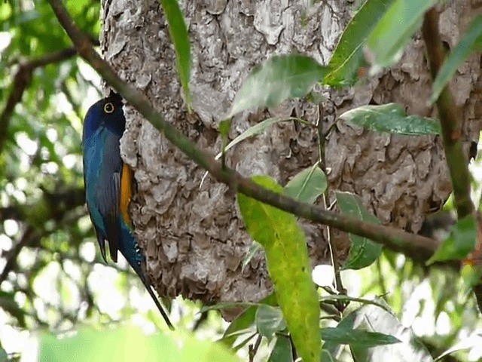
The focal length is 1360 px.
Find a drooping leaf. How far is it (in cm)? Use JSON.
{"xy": [251, 133], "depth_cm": 104.4}
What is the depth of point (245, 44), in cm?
145.6
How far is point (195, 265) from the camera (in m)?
1.510
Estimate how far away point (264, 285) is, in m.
1.477
